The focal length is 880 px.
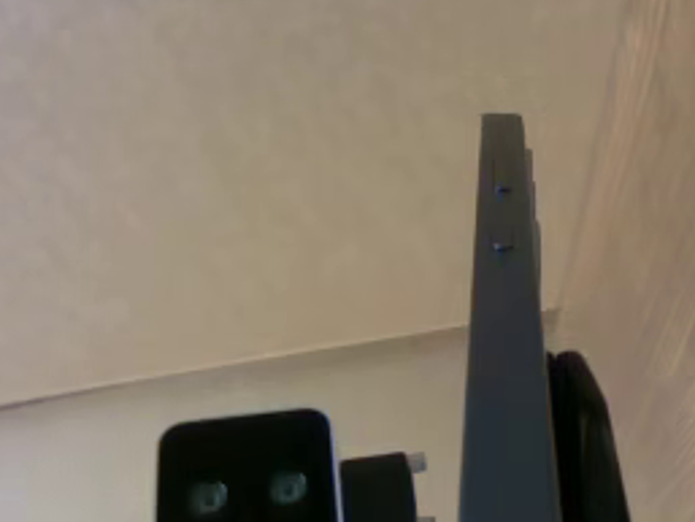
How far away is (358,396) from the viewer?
0.925m

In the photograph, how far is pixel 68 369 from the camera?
2.993 ft

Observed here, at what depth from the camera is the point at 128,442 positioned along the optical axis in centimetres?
96.1

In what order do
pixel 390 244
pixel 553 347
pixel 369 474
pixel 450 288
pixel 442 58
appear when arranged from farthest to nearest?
1. pixel 553 347
2. pixel 450 288
3. pixel 390 244
4. pixel 442 58
5. pixel 369 474

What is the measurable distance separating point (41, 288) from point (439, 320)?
1.163 ft

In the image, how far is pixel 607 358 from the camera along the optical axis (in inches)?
27.36

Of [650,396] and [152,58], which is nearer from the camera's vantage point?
[152,58]

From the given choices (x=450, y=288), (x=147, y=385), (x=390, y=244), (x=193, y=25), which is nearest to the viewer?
(x=193, y=25)

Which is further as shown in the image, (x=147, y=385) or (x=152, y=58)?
(x=147, y=385)

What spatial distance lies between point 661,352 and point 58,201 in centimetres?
41.2

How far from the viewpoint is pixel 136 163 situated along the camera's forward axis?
1.983ft

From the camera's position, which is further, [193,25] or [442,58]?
[442,58]

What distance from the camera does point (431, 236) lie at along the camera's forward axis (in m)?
0.731

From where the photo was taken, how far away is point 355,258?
755 mm

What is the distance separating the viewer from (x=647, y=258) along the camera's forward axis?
53.8cm

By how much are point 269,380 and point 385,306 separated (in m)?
0.174

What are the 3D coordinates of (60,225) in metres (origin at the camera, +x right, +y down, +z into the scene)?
(-0.192, -0.022, 0.669)

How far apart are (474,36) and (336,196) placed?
0.187 metres

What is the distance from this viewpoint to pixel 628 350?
62.5cm

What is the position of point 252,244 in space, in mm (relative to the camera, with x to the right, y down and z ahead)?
(-69, -11, 717)

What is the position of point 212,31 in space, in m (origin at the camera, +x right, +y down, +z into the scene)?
(-0.067, -0.119, 0.497)

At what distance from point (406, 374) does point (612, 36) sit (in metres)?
0.485

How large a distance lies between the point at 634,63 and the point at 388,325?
450mm
